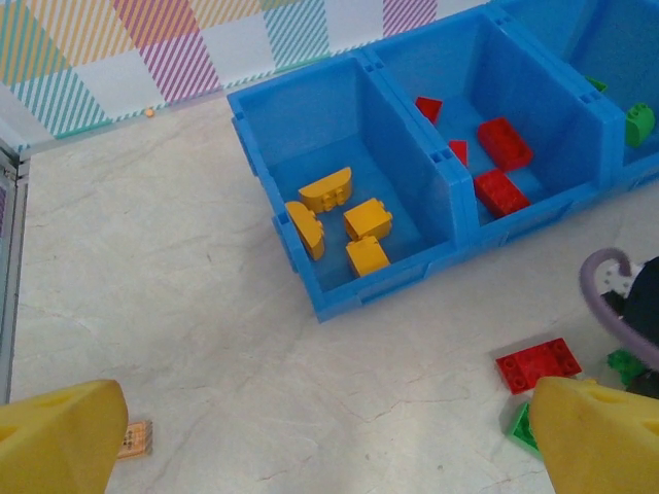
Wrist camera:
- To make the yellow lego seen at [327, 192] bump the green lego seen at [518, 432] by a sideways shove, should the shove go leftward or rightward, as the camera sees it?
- Rightward.
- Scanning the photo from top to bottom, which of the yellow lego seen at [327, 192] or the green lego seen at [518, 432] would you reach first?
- The yellow lego.
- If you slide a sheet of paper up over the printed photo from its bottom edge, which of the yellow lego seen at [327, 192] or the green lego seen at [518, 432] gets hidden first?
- The green lego.
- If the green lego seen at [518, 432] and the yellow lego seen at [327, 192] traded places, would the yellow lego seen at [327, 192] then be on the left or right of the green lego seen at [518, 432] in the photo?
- Right.
